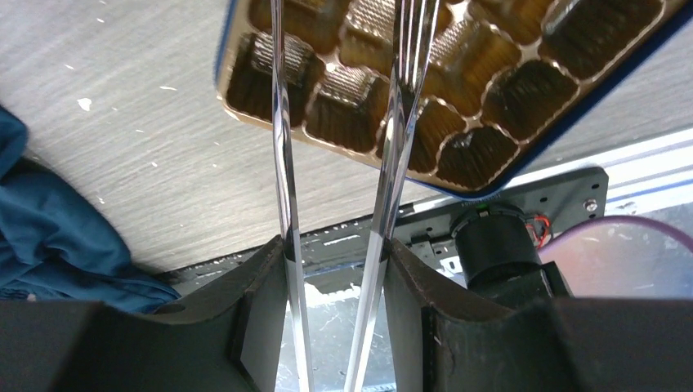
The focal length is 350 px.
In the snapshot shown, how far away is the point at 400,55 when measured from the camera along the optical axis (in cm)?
12.4

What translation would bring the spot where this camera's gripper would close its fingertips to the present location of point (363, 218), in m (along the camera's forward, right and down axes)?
(0.188, 0.023, -0.001)

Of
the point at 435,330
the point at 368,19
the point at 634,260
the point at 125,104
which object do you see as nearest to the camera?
the point at 435,330

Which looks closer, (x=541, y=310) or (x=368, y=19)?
(x=541, y=310)

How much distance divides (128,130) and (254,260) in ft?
0.709

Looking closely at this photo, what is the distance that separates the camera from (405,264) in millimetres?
108

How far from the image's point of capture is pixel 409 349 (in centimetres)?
9.2

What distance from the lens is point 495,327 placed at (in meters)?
0.043

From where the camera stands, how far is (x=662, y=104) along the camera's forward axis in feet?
0.809

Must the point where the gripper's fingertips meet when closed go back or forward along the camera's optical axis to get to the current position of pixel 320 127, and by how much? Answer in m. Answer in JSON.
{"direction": "forward", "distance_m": 0.054}

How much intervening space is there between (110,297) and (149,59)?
0.257m

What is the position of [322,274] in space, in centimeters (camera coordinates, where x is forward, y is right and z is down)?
(39.8, -2.2, 8.4)

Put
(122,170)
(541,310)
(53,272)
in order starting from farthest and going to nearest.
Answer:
(53,272) → (122,170) → (541,310)

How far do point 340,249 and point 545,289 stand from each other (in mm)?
197

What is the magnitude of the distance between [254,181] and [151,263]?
187mm

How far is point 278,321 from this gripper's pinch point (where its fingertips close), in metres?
0.041

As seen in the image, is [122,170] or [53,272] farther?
[53,272]

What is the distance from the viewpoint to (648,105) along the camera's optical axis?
248 millimetres

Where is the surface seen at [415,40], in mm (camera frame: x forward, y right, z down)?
(120, 25, -55)

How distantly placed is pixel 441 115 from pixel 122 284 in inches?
14.01

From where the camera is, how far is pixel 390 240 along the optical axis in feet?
0.443

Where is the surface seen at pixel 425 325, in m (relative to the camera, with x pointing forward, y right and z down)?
(0.074, 0.018, 0.026)

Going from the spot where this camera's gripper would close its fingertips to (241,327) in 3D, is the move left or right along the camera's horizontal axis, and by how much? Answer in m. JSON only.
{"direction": "left", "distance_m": 0.019}

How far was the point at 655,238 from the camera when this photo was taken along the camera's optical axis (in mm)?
348

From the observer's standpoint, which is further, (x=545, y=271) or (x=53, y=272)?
(x=53, y=272)

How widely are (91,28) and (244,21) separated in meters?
0.127

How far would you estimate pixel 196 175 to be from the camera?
299 mm
